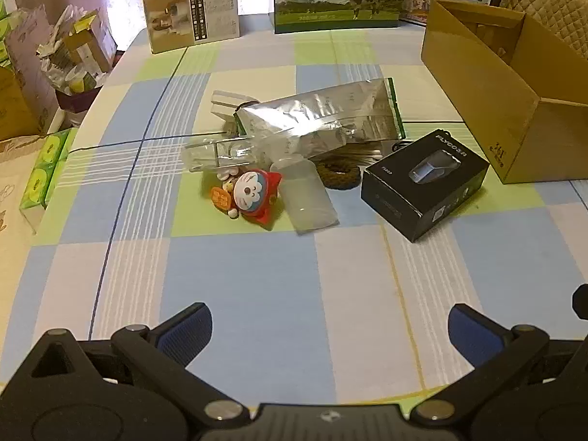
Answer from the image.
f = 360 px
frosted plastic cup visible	yes
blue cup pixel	not visible
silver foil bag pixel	column 322, row 116
